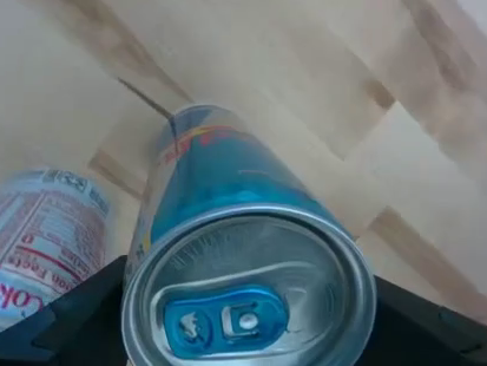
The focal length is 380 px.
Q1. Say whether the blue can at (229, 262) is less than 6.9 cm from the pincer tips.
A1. Yes

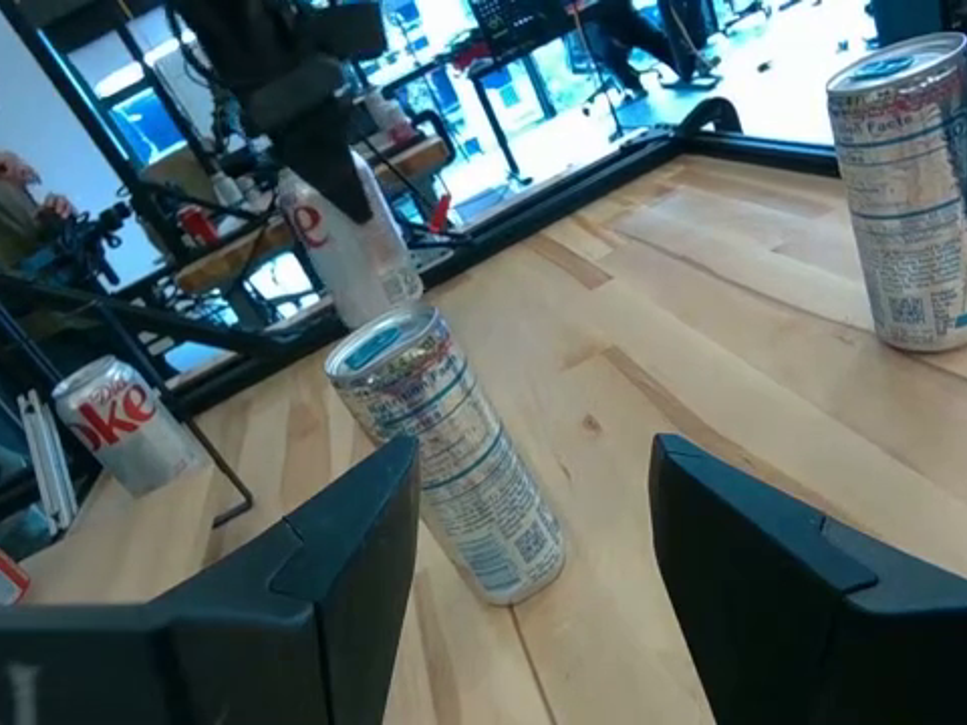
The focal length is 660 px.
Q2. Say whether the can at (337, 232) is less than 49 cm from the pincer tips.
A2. Yes

